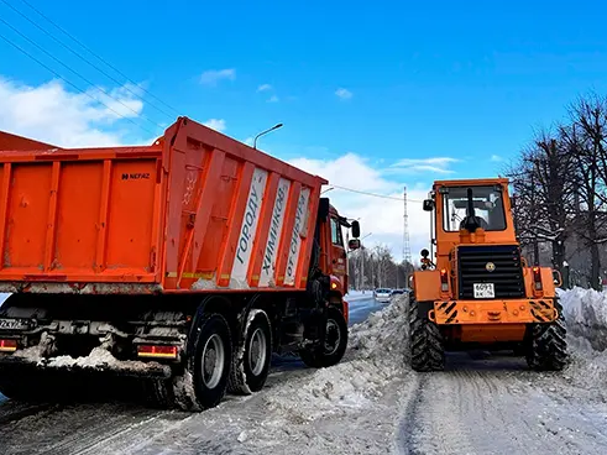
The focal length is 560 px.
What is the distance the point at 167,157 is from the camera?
577 cm

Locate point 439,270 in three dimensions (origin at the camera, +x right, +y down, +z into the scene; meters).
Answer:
(2.44, 0.76, 9.98)

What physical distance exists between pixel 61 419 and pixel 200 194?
2.76m

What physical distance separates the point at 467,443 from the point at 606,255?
6773 cm

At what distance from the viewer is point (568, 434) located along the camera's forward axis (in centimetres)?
530

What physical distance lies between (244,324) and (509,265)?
4.54 m

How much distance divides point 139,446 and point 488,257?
6.25 m

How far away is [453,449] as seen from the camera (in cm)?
496

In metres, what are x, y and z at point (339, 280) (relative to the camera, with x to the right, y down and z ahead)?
(0.71, 1.03, 11.02)

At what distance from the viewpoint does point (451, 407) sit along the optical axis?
665 centimetres

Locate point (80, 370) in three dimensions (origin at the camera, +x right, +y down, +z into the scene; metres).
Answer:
(-2.28, 1.47, 6.01)

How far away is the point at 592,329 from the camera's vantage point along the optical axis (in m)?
10.7

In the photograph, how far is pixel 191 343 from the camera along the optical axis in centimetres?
601

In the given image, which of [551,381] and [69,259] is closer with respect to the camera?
[69,259]

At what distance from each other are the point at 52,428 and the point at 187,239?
2.25m

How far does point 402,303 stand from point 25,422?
1299 cm

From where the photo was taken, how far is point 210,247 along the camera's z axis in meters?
6.63

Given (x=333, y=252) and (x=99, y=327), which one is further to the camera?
(x=333, y=252)

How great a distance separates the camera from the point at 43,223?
6.29 m

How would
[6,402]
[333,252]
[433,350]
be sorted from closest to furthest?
[6,402] → [433,350] → [333,252]

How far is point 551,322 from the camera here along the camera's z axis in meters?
8.76

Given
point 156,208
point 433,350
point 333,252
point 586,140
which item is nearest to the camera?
point 156,208

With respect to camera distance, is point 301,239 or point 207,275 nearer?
point 207,275
